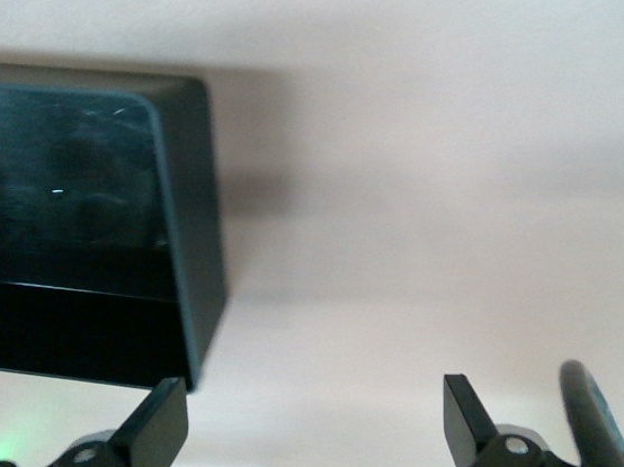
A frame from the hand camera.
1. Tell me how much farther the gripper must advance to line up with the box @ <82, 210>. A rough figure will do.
8 inches.
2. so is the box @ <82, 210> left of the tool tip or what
Yes.
